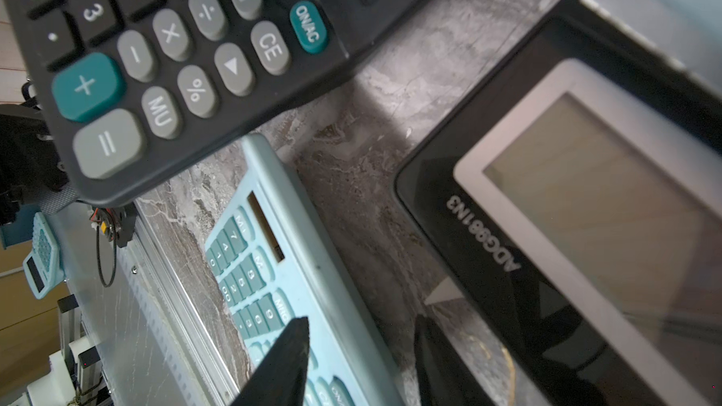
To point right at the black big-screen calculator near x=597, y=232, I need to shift 45 mm to the right and 56 mm up.
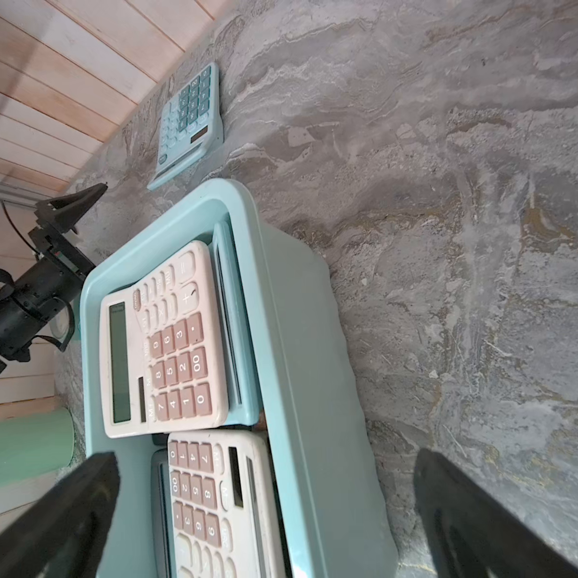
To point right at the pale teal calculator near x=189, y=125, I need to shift 110 mm to the left and 73 mm up.
